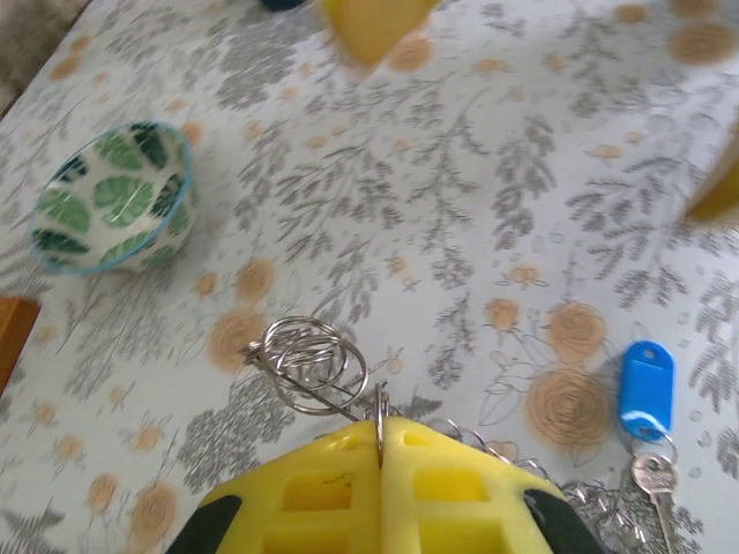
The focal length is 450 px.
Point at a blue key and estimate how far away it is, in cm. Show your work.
Position in the image: (648, 364)
Edge pixels: (643, 438), (649, 340)
Apparent size = √((649 - 643)² + (438 - 340)²) = 98 px
Real size ≈ 4.7 cm
Depth = focal length · real size / apparent size = 450 · 4.7 / 98 = 21.6 cm
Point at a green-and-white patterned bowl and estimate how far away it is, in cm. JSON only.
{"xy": [117, 208], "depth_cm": 34.5}
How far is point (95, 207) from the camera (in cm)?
33.7
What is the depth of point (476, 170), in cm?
29.6
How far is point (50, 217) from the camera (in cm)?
31.2
